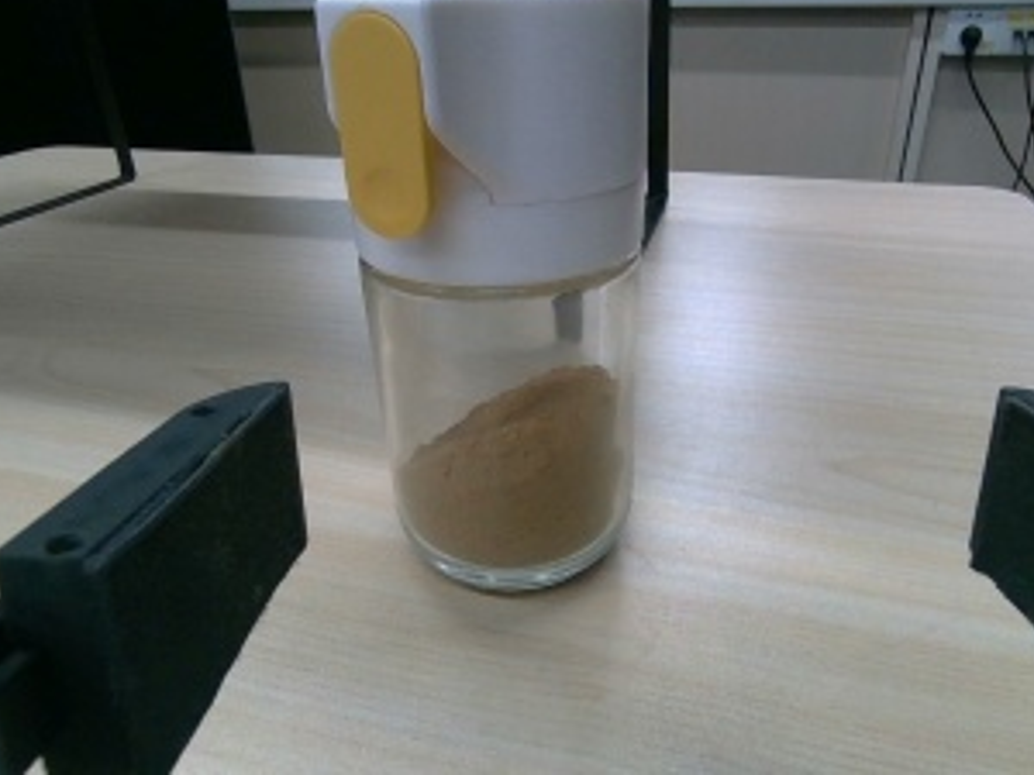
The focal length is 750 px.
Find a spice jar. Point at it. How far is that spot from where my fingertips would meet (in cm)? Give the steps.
Where the fingertips would meet: pixel (622, 420), depth ~ 11.2 cm
Spice jar: pixel (487, 77), depth ~ 11.8 cm
Forward = object depth - fingertip depth = 11.8 - 11.2 = 0.6 cm
Right of the fingertips ~ -2.1 cm
Down from the fingertips ~ -5.4 cm
Straight-line distance = sqrt(forward**2 + right**2 + down**2) = sqrt(0.6**2 + (-2.1)**2 + (-5.4)**2) = 5.8 cm
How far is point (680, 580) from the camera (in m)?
0.192
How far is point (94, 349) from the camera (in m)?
0.309
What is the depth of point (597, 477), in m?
0.179
